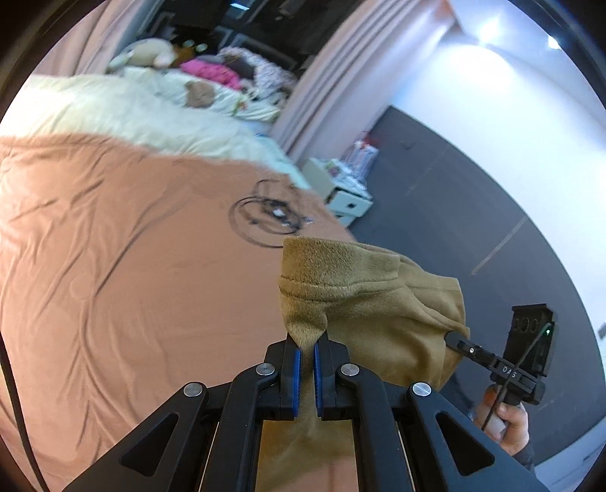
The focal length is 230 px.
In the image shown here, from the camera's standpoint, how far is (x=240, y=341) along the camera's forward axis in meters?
0.369

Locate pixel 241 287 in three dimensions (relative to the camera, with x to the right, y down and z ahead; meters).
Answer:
(-0.127, 0.051, 0.452)

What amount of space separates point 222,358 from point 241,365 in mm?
32

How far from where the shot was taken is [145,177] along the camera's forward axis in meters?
0.474

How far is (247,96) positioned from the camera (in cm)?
111.7

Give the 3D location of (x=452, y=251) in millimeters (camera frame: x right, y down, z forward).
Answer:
(931, -66, 1261)

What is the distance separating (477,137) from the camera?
41.87 inches

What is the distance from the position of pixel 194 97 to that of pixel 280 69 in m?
0.653

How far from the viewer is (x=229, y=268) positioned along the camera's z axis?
46.9cm

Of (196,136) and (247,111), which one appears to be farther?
(247,111)

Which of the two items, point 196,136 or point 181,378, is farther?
point 196,136

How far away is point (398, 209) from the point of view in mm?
1520

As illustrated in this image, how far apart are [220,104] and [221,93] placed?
0.224ft

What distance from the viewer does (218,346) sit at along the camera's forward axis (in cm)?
33.9

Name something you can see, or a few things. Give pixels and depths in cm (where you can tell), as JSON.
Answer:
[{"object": "olive-brown fleece garment", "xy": [370, 298]}, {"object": "cream quilt", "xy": [124, 117]}, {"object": "orange bedspread", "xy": [124, 272], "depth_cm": 31.9}]

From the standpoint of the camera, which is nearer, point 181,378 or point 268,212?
point 181,378

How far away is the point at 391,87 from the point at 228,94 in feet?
3.693

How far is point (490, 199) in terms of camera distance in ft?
3.478
